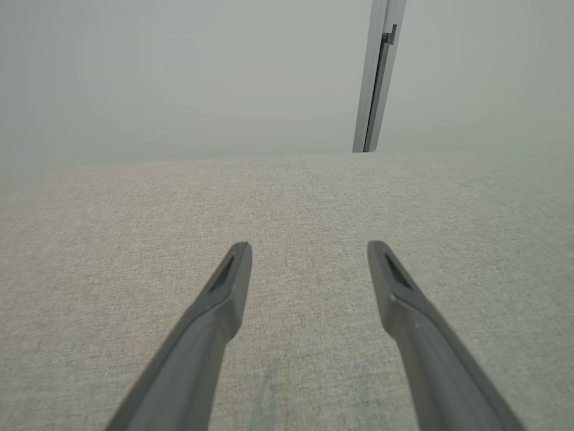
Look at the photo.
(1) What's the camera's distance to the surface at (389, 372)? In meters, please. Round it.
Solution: That's 0.15 meters.
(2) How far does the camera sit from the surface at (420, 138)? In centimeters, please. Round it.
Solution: That's 71 centimeters.
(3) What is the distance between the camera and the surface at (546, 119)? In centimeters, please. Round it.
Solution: I'd estimate 70 centimeters.
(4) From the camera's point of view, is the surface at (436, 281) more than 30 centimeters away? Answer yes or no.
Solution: no
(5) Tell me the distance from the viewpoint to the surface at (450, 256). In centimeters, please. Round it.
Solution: Depth: 21 centimeters.
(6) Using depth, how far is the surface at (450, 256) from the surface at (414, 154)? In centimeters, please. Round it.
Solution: Roughly 23 centimeters in a straight line.
